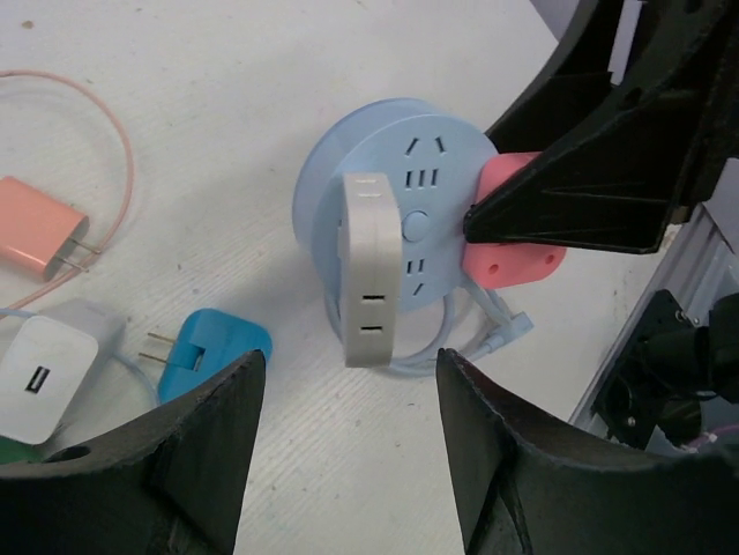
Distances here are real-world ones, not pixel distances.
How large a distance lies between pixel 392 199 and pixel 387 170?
0.140ft

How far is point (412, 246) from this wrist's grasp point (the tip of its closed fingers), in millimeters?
78

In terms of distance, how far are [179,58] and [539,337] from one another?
0.383m

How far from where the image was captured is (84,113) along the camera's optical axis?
0.945ft

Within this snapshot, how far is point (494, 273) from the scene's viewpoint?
8.69 inches

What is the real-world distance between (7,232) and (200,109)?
0.152m

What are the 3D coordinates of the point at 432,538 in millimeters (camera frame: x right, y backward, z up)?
(40, -325, -187)

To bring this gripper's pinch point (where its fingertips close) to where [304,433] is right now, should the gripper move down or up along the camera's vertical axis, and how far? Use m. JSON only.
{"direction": "down", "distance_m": 0.077}

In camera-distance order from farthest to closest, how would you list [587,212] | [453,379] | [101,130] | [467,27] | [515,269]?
[467,27], [101,130], [515,269], [587,212], [453,379]

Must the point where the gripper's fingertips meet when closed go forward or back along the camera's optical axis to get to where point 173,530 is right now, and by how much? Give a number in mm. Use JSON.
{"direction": "back", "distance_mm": 72}

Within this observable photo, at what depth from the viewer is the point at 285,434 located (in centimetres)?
29.6

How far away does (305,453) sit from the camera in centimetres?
29.9

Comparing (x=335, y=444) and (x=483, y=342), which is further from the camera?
(x=483, y=342)

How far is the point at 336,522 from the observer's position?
11.69 inches

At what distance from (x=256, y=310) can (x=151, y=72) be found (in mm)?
185

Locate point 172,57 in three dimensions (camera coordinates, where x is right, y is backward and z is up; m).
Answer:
(-0.150, -0.326, 0.164)

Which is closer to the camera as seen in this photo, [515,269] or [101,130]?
[515,269]

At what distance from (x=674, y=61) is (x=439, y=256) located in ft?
0.383

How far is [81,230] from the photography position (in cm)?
25.9

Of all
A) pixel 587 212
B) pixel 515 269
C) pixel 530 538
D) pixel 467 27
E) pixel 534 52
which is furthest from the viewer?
pixel 534 52

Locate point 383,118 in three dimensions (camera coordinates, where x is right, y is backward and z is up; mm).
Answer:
(3, -180, 65)

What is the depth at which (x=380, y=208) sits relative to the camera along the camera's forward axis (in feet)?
0.464

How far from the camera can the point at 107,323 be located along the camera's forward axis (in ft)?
0.736

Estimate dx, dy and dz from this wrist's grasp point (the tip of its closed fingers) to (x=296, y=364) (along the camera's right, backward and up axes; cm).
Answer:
(-4.8, -16.3, -3.3)

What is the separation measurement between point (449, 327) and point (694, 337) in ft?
0.813

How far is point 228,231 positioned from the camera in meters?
0.313
